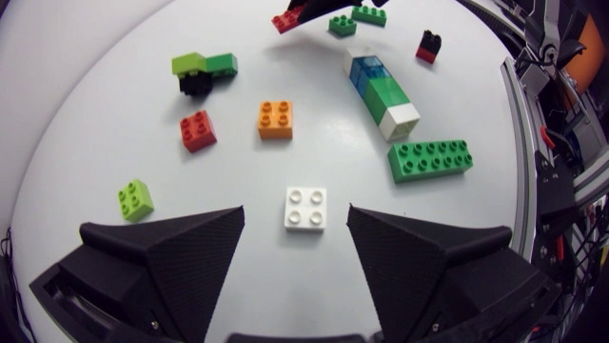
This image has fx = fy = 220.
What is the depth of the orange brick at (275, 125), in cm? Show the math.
True size ≈ 3.5 cm
Edge pixels: (275, 102), (275, 138)
Size in pixels = 138 - 102 = 36 px
Depth = focal length · true size / size in pixels = 220 · 3.5 / 36 = 21.4 cm
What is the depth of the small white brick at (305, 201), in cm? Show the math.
True size ≈ 3.2 cm
Edge pixels: (305, 229), (306, 187)
Size in pixels = √((306 - 305)² + (229 - 187)²) = 42 px
Depth = focal length · true size / size in pixels = 220 · 3.2 / 42 = 16.8 cm
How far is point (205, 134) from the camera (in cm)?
19.5
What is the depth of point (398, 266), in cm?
6.0
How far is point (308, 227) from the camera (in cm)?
15.3
